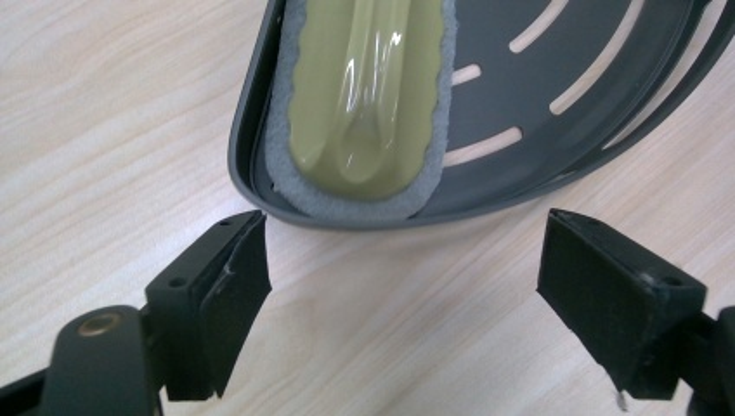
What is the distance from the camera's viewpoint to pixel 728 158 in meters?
0.219

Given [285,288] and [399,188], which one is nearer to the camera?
[399,188]

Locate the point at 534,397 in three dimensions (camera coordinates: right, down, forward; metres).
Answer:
(0.086, 0.097, 0.188)

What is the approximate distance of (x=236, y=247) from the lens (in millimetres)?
81

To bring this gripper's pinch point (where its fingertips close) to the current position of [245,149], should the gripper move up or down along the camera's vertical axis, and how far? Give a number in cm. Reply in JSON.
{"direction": "up", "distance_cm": 3.1}

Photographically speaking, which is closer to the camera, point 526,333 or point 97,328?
point 97,328

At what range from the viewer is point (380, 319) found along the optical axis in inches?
7.15

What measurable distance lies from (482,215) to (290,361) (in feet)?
0.389

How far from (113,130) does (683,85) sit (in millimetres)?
269

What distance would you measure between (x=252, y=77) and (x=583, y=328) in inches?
5.35

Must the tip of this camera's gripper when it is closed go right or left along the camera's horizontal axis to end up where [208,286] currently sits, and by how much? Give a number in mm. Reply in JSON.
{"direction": "left", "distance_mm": 40}

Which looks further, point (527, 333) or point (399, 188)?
point (527, 333)

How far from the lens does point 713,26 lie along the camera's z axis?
0.719 feet

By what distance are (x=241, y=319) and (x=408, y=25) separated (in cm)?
13.2

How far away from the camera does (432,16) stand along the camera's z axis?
163 millimetres

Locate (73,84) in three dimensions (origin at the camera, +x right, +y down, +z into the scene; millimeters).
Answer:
(-137, -58, 174)

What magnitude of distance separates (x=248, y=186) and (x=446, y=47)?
10.8cm

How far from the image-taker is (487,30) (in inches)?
8.03

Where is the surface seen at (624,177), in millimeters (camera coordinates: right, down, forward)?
(144, -17, 208)

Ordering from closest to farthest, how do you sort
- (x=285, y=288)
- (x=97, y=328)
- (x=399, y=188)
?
1. (x=97, y=328)
2. (x=399, y=188)
3. (x=285, y=288)

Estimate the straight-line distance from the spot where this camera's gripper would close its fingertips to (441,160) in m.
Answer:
0.066

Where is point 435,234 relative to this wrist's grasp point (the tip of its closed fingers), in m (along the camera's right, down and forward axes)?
(0.025, 0.007, 0.077)

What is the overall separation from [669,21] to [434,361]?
236 mm

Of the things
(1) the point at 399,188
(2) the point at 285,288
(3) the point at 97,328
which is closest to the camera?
(3) the point at 97,328

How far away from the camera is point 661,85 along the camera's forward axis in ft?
0.663

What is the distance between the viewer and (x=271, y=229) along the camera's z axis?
0.587 ft

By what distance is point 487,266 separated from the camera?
192mm
